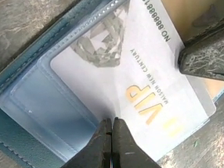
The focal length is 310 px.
The pale card located at <131, 80> appears at a camera distance of 14.5 cm.
Between point <174, 47> and point <5, 70>, the one that lies farther from the camera is point <174, 47>.
In this image, the depth of point <41, 41> is roughly 12.8 cm.
The distance from the camera to point <145, 132> is 16.3 cm.
